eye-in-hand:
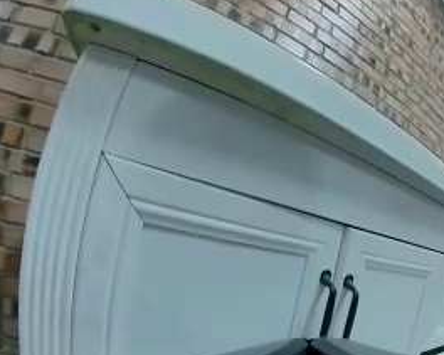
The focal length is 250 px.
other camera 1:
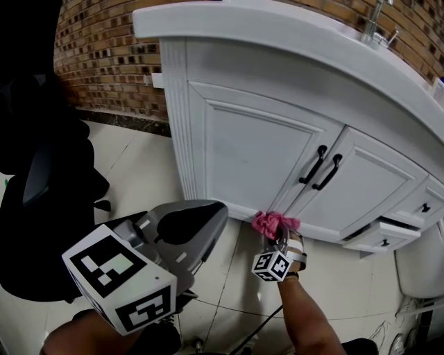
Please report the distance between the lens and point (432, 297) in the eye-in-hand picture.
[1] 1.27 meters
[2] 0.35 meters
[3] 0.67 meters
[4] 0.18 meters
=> 2
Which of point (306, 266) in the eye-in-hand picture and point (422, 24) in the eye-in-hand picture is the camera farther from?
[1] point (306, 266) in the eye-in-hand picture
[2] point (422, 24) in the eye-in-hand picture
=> 2
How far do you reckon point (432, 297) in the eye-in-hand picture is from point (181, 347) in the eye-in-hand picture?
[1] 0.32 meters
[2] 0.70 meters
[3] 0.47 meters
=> 3
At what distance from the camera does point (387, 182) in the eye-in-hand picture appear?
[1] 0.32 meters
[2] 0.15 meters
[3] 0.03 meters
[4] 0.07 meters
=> 1
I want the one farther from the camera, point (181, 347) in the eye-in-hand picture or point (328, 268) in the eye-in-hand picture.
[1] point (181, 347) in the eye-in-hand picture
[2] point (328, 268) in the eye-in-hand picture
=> 2
